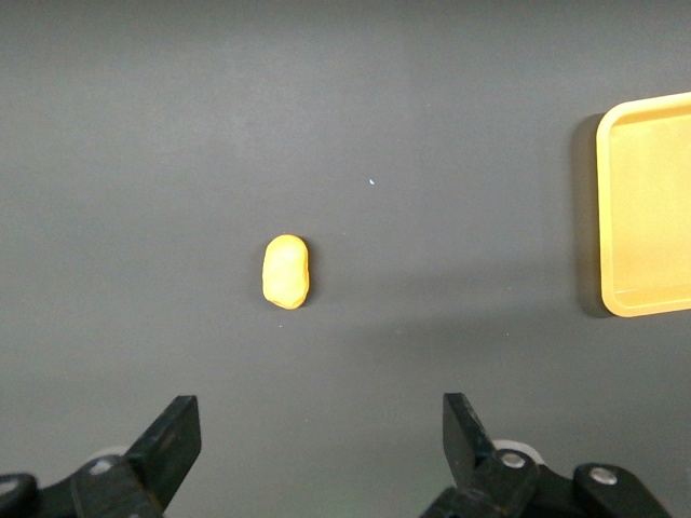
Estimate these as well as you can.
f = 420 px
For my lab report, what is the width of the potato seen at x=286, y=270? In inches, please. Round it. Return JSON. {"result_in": 2}
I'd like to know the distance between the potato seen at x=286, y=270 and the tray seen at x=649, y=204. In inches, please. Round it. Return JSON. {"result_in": 18}
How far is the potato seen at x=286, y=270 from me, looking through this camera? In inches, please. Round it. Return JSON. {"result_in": 20}
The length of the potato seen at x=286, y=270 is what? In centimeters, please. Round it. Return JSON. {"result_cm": 9}
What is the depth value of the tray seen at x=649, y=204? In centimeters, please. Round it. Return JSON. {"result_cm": 52}
